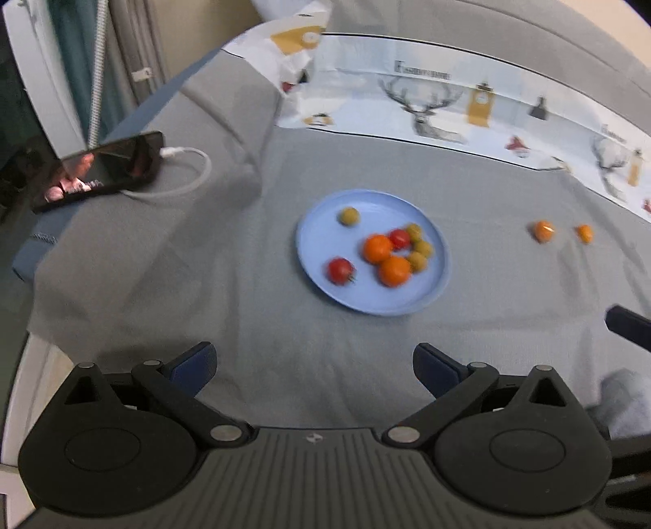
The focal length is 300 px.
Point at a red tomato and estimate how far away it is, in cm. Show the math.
Pixel: (340, 269)
Endpoints: (334, 258), (347, 283)
Apparent size = sqrt((347 - 334)**2 + (283 - 258)**2) = 28 px
Physical size ~ 3.2 cm
Distance from the camera = focal length * physical size / apparent size = 300 * 3.2 / 28 = 34.3 cm
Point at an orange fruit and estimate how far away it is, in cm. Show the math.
Pixel: (394, 270)
Endpoints: (381, 280), (408, 261)
Apparent size = sqrt((408 - 381)**2 + (280 - 261)**2) = 33 px
Physical size ~ 4.0 cm
Distance from the camera = focal length * physical size / apparent size = 300 * 4.0 / 33 = 36.4 cm
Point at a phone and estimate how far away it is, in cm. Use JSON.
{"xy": [123, 164], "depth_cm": 23.1}
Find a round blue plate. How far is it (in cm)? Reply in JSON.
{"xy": [322, 239], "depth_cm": 38.7}
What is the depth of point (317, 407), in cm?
28.9
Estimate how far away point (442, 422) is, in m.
0.062
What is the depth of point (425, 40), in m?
0.473
